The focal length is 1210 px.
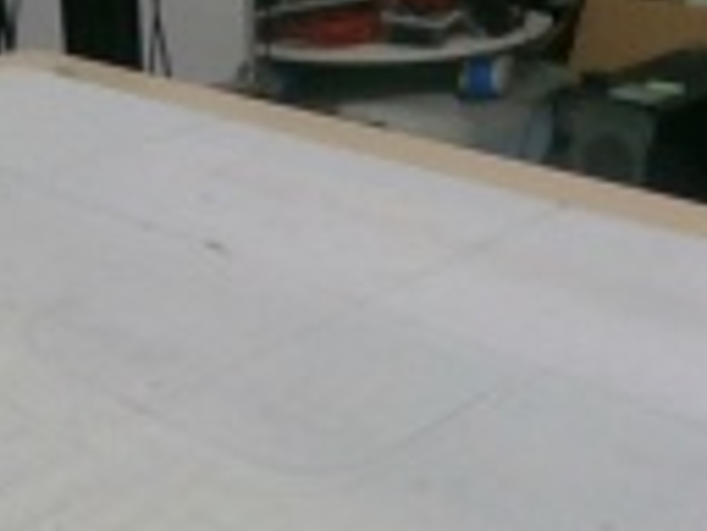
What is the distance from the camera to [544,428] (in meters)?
0.346

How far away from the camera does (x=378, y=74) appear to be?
3151mm

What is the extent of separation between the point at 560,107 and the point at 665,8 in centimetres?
99.9

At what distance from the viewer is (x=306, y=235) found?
1.578 feet

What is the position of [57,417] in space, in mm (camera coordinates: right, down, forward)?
(-87, 45, 343)

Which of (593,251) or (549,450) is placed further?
(593,251)

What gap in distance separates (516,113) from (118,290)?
2.560 m

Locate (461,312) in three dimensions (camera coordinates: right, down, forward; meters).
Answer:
(0.035, 0.016, 0.417)

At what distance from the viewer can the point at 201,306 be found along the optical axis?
1.366 ft

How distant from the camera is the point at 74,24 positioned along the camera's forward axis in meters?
1.585

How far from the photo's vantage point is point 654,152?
1.740 m

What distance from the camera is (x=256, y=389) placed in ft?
1.185

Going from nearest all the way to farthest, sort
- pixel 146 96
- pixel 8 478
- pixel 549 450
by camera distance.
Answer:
pixel 8 478 → pixel 549 450 → pixel 146 96

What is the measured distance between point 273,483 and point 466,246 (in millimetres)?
180

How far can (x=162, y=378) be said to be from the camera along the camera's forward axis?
367 millimetres

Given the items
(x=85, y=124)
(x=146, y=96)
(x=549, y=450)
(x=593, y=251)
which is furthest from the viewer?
(x=146, y=96)

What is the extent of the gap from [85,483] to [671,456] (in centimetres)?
15.6

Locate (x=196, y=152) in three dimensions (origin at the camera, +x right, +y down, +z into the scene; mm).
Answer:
(-77, -55, 583)

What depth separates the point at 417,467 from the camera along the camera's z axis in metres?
0.325

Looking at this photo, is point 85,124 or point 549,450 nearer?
point 549,450

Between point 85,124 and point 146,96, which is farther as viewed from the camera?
point 146,96

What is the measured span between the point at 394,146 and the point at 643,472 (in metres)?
0.293
